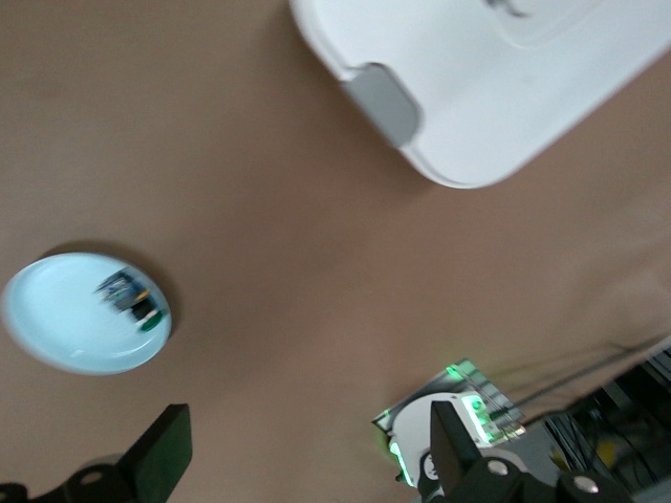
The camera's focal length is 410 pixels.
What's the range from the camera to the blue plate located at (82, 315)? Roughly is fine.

About 20 inches

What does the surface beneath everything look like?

It is a plain, smooth brown surface.

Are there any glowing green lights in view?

Yes, some green lights are glowing on a device near the bottom right.

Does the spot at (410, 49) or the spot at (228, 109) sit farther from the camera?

The spot at (228, 109)

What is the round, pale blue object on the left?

It looks like a plate or shallow dish.

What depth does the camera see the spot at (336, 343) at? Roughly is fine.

About 23 inches

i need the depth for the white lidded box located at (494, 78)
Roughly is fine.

About 12 inches

